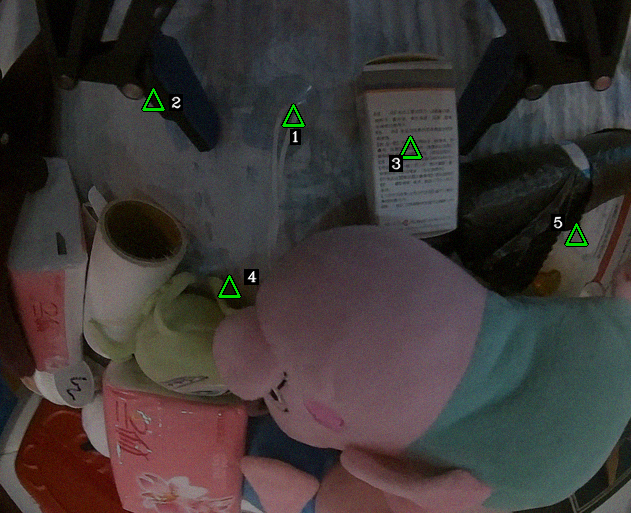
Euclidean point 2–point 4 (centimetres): 11.1
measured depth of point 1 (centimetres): 11.4
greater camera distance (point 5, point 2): point 5
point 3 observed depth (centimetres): 8.7
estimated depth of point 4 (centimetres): 15.8
